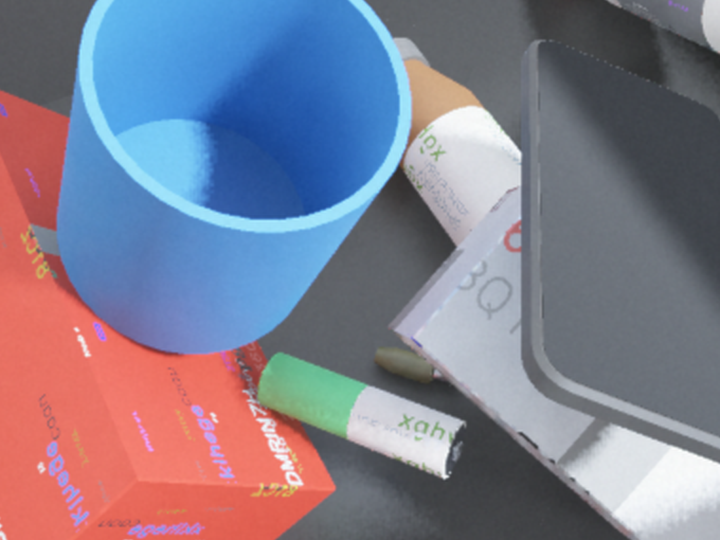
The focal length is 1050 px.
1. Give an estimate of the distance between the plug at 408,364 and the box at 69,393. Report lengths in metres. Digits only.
0.15
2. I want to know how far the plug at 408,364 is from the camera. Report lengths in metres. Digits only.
0.40
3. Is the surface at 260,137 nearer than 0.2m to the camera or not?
no
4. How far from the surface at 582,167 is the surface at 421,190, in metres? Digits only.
0.14
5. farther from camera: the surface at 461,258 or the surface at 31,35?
surface at 31,35
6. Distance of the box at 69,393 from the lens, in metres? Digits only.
0.29
